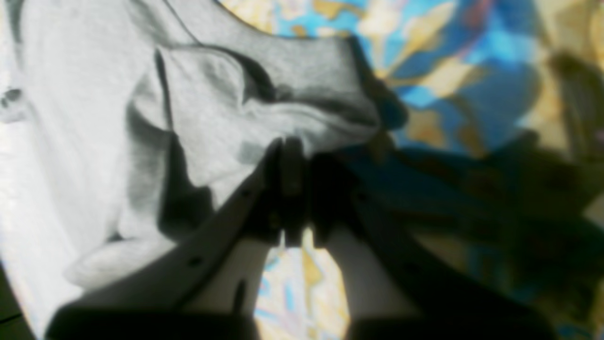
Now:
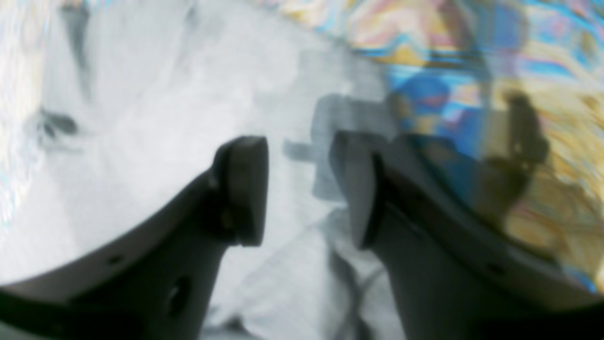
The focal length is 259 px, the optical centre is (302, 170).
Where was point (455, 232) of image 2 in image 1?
on the gripper
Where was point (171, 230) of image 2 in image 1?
on the gripper
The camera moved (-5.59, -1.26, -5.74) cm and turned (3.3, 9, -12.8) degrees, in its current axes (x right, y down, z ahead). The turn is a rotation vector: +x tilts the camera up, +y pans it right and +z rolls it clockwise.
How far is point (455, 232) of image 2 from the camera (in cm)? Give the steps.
Match in image 1: it moves with the camera, so can't triangulate
Depth ≈ 6.5 cm
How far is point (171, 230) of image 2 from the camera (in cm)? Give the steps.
Match in image 1: it moves with the camera, so can't triangulate
Depth ≈ 6.5 cm
